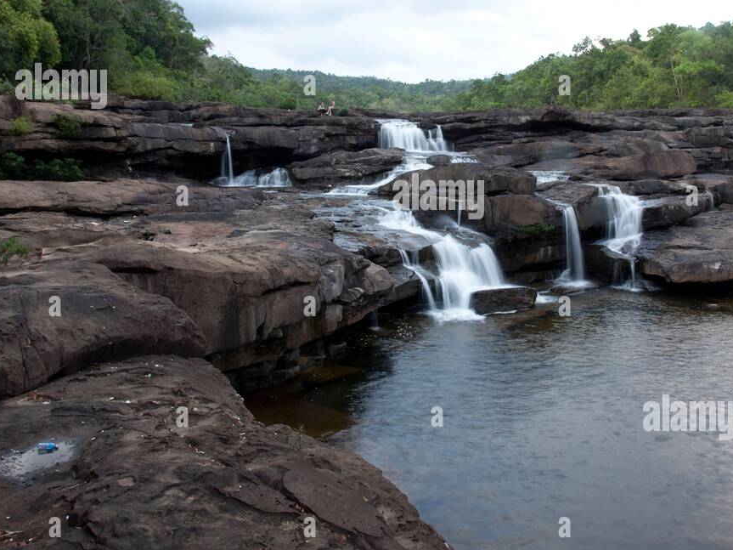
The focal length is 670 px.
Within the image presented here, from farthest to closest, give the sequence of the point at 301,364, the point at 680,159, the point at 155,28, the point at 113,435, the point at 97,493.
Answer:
the point at 155,28 > the point at 680,159 > the point at 301,364 > the point at 113,435 > the point at 97,493

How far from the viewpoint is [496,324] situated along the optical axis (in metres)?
15.9

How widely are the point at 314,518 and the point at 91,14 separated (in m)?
37.1

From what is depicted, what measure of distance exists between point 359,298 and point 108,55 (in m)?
27.7

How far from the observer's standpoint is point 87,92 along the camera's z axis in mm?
31695

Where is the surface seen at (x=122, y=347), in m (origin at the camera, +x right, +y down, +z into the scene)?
(-2.79, 0.82, 8.16)

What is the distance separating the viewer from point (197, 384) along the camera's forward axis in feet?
26.1

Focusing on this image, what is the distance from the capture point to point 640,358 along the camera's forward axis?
43.4ft

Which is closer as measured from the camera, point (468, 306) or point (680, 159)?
point (468, 306)

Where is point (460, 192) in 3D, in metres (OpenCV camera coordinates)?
(2.85, -2.48, 19.89)

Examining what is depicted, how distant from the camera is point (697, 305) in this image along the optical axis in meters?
17.3

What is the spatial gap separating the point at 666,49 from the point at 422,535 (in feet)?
199

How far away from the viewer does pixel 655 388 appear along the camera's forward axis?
455 inches

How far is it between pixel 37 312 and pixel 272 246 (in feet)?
19.3

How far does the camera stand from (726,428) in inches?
389

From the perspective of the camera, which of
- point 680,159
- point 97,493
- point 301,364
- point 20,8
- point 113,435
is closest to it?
point 97,493

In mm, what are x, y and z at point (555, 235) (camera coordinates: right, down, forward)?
(5769, -1185, 19896)

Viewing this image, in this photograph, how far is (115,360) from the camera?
26.6 feet

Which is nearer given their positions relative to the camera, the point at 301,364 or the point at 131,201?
the point at 301,364

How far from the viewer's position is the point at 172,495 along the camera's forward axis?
5.15m

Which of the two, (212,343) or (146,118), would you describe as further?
(146,118)

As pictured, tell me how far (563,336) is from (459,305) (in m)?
3.28

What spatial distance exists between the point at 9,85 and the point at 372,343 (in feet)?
66.6
